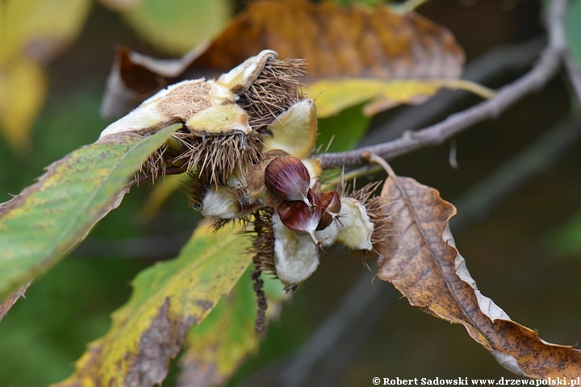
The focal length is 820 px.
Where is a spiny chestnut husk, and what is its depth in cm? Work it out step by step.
Position in the image: (217, 118)
Edges: (101, 135), (303, 71)
Apparent span = sqrt((303 - 101)^2 + (135 - 71)^2) = 212 px
True span ≈ 8.2 cm
Depth = focal length * true span / apparent span = 820 * 8.2 / 212 = 31.7 cm
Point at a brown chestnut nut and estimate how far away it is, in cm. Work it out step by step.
Position in the image: (302, 214)
Edges: (278, 208), (319, 220)
Apparent span = sqrt((319 - 278)^2 + (220 - 208)^2) = 43 px
True span ≈ 1.7 cm
Depth = focal length * true span / apparent span = 820 * 1.7 / 43 = 32.4 cm
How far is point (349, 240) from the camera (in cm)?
34.1
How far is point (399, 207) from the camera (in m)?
0.360
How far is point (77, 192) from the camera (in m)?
0.275
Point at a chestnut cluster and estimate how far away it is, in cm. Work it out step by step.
Position in the image: (258, 164)
Edges: (176, 84), (369, 251)
Apparent span = sqrt((369 - 176)^2 + (251 - 84)^2) = 255 px
True span ≈ 10.2 cm
Depth = focal length * true span / apparent span = 820 * 10.2 / 255 = 32.8 cm
